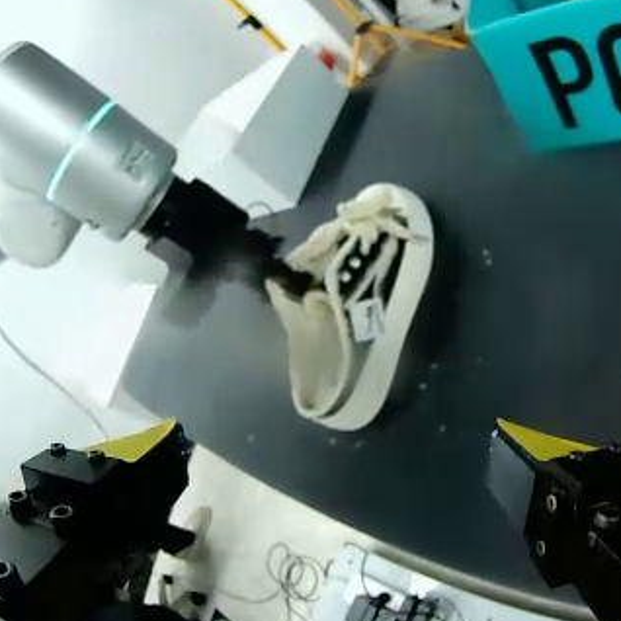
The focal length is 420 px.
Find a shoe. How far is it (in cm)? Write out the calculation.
Location: (366, 260)
Edges: (301, 415), (380, 184)
Size in the image = √((380 − 301)² + (415 − 184)²) = 244 px
Physical size ≈ 23.4 cm
Depth = focal length × physical size ÷ size in the image = 420 × 23.4 ÷ 244 = 40.3 cm
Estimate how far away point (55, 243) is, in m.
0.307
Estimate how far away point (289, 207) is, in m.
0.654
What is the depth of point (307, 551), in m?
1.129
